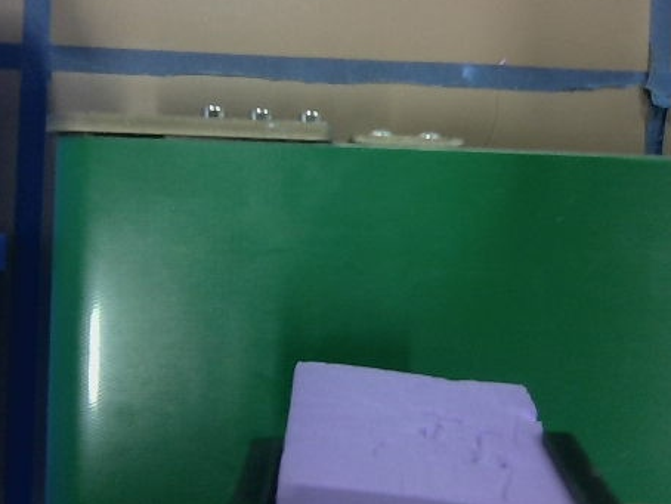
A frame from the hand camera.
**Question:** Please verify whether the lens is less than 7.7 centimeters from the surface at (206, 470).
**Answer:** no

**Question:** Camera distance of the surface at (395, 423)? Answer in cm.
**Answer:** about 15.4 centimeters

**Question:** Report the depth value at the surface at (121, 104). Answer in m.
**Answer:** about 0.260 meters

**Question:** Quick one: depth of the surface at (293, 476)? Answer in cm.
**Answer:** about 13.6 centimeters

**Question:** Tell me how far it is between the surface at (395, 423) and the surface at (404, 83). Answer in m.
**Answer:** about 0.150 meters

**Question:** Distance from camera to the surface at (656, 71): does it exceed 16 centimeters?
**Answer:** yes

